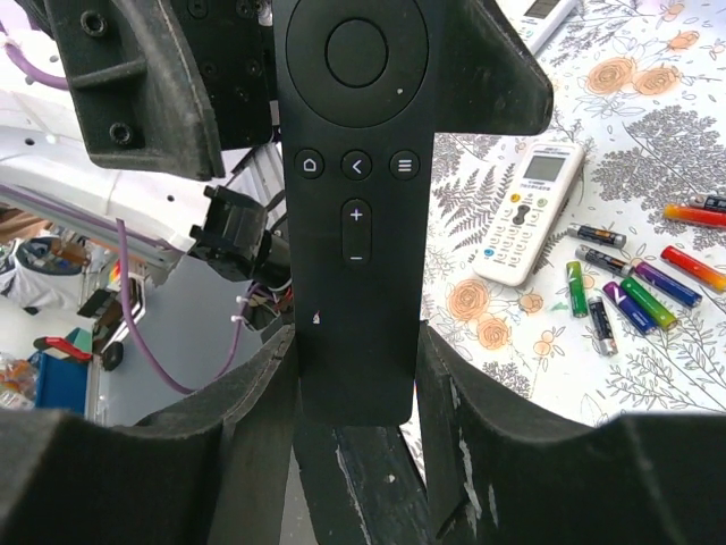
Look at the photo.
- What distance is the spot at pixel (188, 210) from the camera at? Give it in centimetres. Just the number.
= 44.5
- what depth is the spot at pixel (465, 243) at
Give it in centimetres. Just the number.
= 42.3
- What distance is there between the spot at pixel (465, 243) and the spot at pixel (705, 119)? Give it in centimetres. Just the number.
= 20.3
